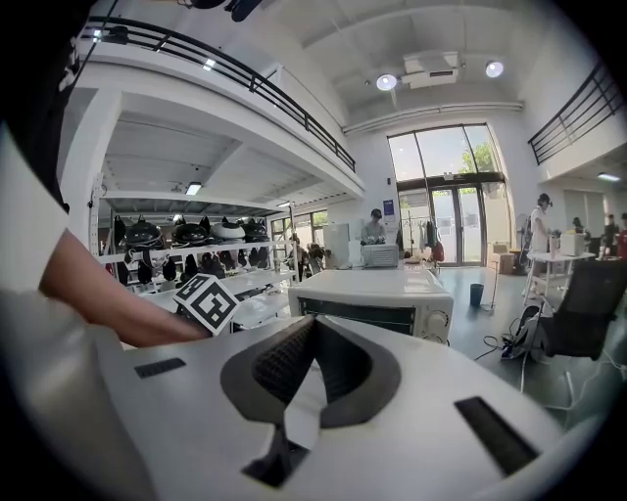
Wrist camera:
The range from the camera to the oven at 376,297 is 0.3 meters.
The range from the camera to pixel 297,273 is 2.0 meters.
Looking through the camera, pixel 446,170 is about 3.3 meters away.
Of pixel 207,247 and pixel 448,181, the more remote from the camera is pixel 448,181.
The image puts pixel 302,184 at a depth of 3.6 meters.
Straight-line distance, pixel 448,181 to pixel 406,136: 2.0 meters.
